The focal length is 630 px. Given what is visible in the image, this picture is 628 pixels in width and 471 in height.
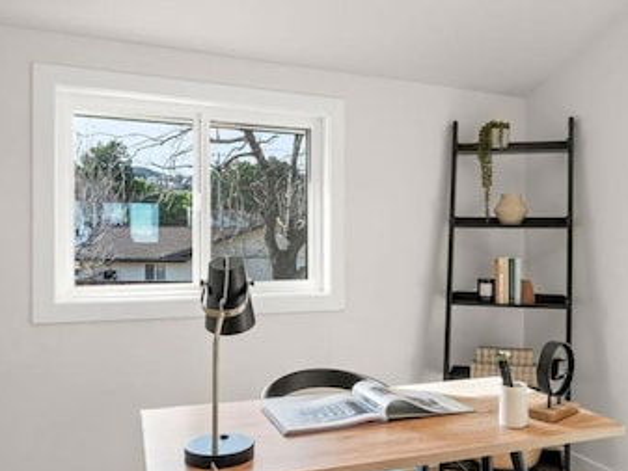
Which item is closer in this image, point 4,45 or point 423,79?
point 4,45

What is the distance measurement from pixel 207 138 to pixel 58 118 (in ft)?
2.02

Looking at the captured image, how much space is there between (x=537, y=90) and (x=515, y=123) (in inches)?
8.6

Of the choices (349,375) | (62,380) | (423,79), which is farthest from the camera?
(423,79)

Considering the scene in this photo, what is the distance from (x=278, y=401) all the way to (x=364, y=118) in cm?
167

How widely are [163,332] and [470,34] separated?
192cm

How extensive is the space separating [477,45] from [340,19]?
71 centimetres

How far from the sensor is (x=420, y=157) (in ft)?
10.6

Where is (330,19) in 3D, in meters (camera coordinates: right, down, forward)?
(0.08, -0.91, 2.67)

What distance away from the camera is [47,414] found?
2.68 m

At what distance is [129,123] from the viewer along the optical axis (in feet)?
9.60

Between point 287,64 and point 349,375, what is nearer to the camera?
point 349,375

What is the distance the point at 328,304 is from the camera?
3.07 meters

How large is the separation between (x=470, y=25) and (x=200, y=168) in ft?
4.57

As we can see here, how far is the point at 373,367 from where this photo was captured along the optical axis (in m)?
3.16

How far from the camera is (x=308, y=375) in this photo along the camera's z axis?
7.39 ft

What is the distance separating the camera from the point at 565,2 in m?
2.64

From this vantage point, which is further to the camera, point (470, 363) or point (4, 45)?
point (470, 363)

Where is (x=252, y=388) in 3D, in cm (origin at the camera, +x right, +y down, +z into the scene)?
(-27, 70, 295)

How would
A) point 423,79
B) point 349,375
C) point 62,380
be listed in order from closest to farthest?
point 349,375 → point 62,380 → point 423,79

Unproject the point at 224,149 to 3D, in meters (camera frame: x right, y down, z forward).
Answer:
(-0.41, -0.41, 3.06)

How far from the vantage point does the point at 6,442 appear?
8.63 ft

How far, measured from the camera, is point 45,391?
2.68 m
